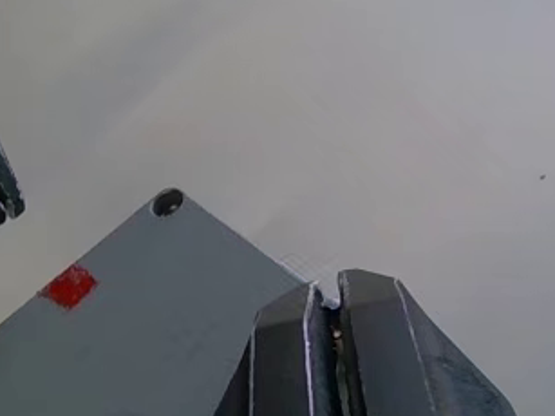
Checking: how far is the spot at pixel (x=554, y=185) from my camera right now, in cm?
20.7

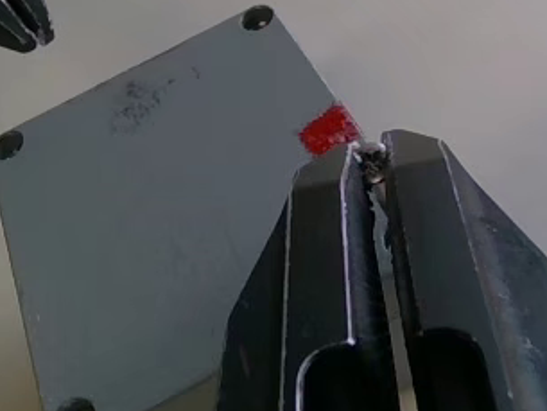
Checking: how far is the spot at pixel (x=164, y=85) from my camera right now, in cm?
14.5

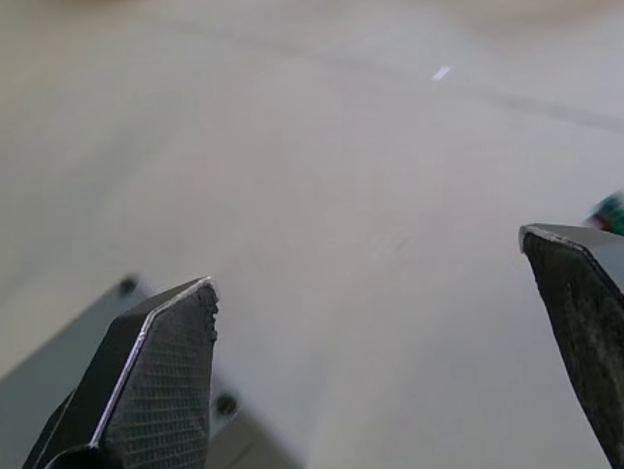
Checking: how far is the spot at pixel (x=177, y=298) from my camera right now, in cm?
9.0

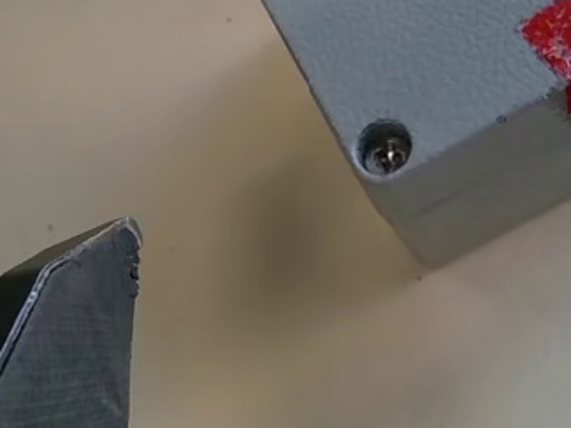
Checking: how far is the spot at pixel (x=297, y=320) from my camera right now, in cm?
13.6

